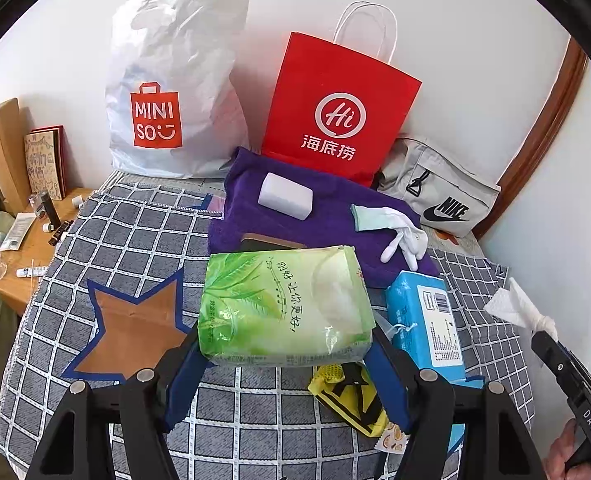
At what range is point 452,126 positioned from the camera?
19.74 inches

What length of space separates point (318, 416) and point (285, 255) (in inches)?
8.20

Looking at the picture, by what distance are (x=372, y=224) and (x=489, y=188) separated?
37.6 cm

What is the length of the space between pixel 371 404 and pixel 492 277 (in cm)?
51.3

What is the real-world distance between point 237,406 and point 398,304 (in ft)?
0.790

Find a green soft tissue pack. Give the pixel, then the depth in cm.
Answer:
(286,302), 10.6 cm

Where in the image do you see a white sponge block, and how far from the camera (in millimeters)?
(286,195), 387 millimeters

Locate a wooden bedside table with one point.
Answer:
[31, 252]

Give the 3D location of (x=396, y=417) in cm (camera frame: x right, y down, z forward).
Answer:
(3.5, 5.8, 6.5)

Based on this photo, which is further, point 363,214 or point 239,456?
point 363,214

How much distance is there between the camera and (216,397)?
0.676ft

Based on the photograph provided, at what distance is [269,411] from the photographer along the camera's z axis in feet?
0.697

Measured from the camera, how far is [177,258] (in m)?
0.303

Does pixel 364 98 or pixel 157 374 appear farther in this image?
pixel 364 98

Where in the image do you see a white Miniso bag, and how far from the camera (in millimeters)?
(175, 87), 255 millimeters

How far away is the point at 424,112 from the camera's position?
1.583 feet

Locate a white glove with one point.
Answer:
(401, 236)

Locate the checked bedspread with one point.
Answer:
[134, 236]

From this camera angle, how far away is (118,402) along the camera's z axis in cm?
5.6

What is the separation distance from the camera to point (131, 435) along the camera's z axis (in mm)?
41

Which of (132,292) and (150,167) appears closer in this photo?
(132,292)

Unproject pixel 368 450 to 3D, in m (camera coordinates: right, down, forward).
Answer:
(0.085, 0.231, 0.202)

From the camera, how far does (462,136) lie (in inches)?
20.38
